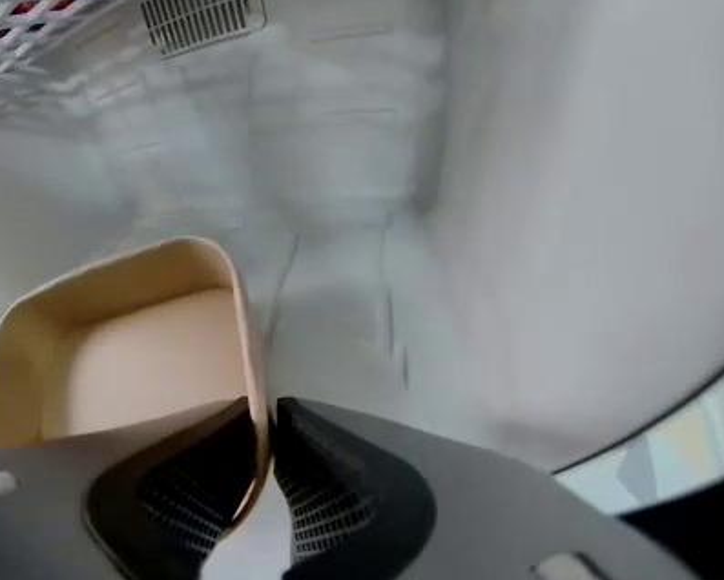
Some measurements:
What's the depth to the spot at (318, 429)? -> 3.3 inches.
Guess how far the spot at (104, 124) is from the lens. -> 6.1 inches.
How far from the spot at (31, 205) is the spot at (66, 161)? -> 2.3 inches.
